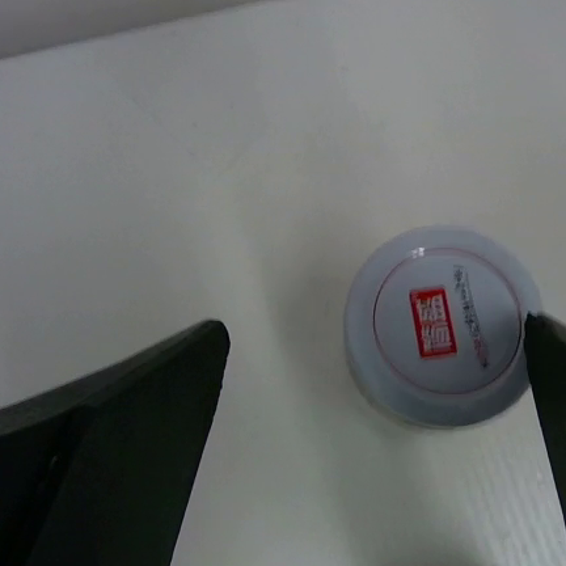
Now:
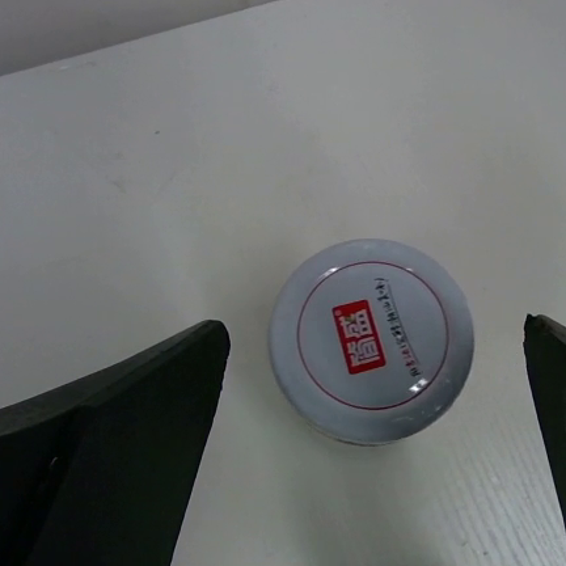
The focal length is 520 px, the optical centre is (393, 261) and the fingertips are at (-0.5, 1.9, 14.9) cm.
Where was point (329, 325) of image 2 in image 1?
[405, 309]
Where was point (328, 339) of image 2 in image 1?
[403, 323]
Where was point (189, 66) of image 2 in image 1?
[265, 41]
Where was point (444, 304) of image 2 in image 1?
[518, 296]
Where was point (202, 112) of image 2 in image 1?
[275, 87]
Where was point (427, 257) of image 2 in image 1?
[503, 247]
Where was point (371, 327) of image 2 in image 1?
[446, 313]
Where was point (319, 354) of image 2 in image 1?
[393, 336]
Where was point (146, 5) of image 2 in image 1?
out of view
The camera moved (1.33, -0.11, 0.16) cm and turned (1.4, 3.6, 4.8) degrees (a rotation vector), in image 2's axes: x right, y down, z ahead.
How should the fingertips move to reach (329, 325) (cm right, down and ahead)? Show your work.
Match in image 1: (405, 309)
Lens distortion: small
Without the rotation = (405, 309) rotated by (-1.4, -3.6, -4.8) degrees = (377, 322)
Shift in x = 377 - 329 = 48 px
Pixels from centre = 377 - 393 = -16 px
Depth = (focal length * move right - pixels from centre * move ahead) / shift = (520 * 1.33 - (-16) * 0.16) / 48 = (691.6 - (-2.56)) / 48 = 694.16 / 48 = 14.5 cm
Right of the camera = (x - centre x) * depth / focal length = (329 - 393) * 14.5 / 520 = -1.8 cm
Down from the camera = (y - centre y) * depth / focal length = (325 - 261) * 14.5 / 520 = 1.8 cm
From the fingertips = (right, down, depth) - fingertips = (-1.8, 1.8, 14.5) - (-0.5, 1.9, 14.9) = (-1.3, -0.1, -0.4) cm
If I closed now, would that point be between the fingertips? yes
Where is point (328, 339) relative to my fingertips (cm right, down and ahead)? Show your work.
Match in image 1: (403, 323)
Lens distortion: small
Without the rotation = (403, 323) rotated by (-1.4, -3.6, -4.8) degrees = (376, 336)
Shift in x = 376 - 328 = 48 px
Pixels from centre = 376 - 393 = -17 px
Depth = (focal length * move right - pixels from centre * move ahead) / shift = (520 * 1.33 - (-17) * 0.16) / 48 = (691.6 - (-2.72)) / 48 = 694.32 / 48 = 14.5 cm
Right of the camera = (x - centre x) * depth / focal length = (328 - 393) * 14.5 / 520 = -1.8 cm
Down from the camera = (y - centre y) * depth / focal length = (339 - 261) * 14.5 / 520 = 2.2 cm
From the fingertips = (right, down, depth) - fingertips = (-1.8, 2.2, 14.5) - (-0.5, 1.9, 14.9) = (-1.3, 0.3, -0.4) cm
If I closed now, would that point be between the fingertips? yes
